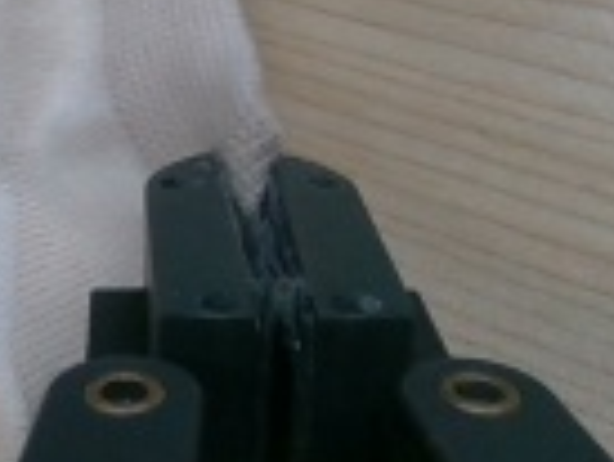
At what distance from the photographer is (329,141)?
0.125 metres

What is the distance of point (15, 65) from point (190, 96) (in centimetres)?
2.6

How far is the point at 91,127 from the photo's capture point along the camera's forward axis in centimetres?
10.3

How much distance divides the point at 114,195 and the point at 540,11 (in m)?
0.068

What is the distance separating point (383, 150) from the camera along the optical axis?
0.409 ft

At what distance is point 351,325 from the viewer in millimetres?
75

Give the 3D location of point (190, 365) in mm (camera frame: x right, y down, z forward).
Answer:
(-9, 10, 75)

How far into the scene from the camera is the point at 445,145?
125 millimetres

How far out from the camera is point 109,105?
0.344ft

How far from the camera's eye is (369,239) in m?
0.086

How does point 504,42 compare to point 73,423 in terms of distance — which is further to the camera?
point 504,42

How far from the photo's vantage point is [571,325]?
11.4cm

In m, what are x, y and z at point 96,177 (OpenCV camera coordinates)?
(-0.022, -0.006, 0.100)

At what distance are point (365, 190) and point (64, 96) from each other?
39mm

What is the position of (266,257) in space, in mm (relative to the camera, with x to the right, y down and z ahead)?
(-4, 2, 90)

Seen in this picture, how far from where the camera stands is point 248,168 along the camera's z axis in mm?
101

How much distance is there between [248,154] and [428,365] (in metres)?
0.036
